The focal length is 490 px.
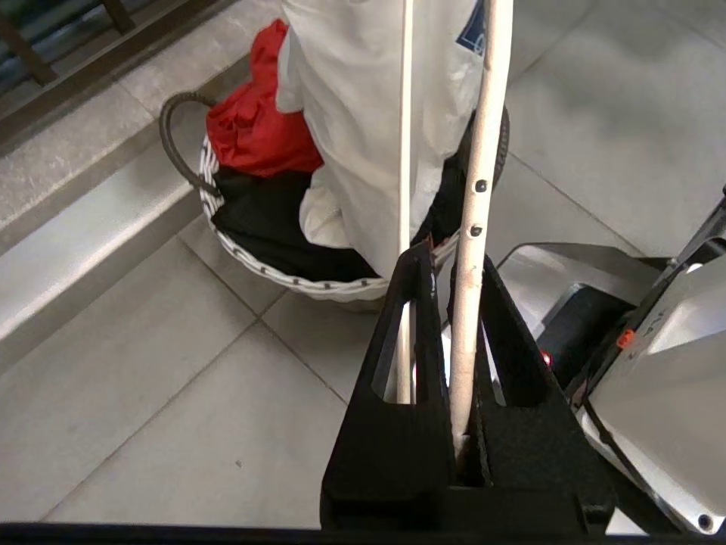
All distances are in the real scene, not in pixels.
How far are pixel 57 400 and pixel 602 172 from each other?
1.154 metres

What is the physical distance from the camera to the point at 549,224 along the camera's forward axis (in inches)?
39.28

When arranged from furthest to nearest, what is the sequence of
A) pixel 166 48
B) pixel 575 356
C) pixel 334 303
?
pixel 334 303 > pixel 166 48 > pixel 575 356

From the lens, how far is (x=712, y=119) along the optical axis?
3.589 ft

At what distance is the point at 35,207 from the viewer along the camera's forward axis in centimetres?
71.3

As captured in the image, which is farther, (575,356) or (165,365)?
(165,365)

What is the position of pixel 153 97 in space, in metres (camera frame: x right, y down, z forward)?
(-0.316, -0.265, 0.766)

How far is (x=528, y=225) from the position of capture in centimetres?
99.5

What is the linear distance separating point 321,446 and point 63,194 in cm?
56.2

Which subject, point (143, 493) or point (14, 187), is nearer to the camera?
point (14, 187)

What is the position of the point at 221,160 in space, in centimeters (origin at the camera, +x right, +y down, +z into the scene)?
(-19.0, -15.1, 67.9)

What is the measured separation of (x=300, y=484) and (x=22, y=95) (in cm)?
71.4

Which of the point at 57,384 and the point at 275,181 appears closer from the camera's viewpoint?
the point at 275,181

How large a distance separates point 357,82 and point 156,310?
712 mm

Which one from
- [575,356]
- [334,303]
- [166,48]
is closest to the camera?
[575,356]

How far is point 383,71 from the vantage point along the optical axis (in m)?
0.366

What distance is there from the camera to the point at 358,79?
0.378 meters

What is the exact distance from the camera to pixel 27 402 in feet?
2.915

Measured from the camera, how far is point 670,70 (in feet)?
3.722

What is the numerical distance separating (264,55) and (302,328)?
47.8cm

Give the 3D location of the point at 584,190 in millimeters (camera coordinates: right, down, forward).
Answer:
(475, -177, 1025)

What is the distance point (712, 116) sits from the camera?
1.095 m

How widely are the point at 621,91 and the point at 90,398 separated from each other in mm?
1277
